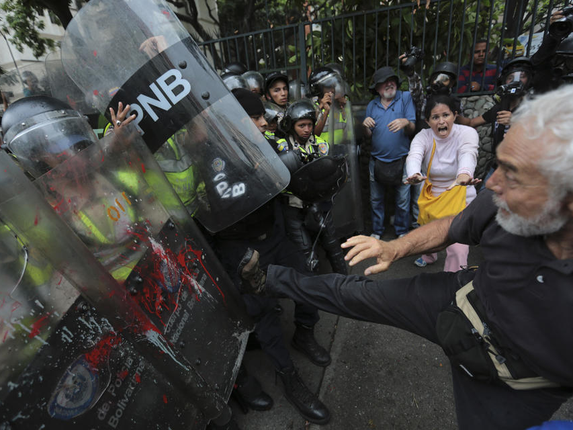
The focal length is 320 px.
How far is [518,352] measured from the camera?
1.15 m

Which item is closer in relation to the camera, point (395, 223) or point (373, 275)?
point (373, 275)

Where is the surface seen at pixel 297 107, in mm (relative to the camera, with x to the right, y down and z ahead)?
(86, -865, 2605)

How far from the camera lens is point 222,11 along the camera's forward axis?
10.8 meters

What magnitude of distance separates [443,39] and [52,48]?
915 centimetres

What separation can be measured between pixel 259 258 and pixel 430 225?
3.41 feet

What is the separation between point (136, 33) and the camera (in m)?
1.59

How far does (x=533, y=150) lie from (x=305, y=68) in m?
4.45

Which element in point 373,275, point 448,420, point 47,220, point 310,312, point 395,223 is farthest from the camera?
point 395,223

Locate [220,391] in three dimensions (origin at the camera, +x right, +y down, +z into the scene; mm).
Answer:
(-329, 880, 1605)

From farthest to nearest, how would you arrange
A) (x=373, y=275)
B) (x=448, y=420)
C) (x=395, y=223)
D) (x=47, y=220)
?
(x=395, y=223) > (x=373, y=275) > (x=448, y=420) > (x=47, y=220)

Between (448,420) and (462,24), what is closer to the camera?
(448,420)

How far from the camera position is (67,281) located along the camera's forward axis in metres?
1.01

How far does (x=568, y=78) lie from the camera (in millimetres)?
3088

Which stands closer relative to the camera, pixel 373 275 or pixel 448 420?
pixel 448 420

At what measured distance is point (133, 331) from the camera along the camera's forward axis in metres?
1.19

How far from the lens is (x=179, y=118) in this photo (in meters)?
1.61

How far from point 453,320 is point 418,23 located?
4.44 meters

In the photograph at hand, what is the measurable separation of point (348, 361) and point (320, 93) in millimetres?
2767

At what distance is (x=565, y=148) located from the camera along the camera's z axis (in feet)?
3.17

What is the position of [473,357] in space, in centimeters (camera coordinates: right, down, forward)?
(72, 55, 124)

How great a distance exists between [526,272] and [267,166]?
123 centimetres

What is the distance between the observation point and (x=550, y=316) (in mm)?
1051
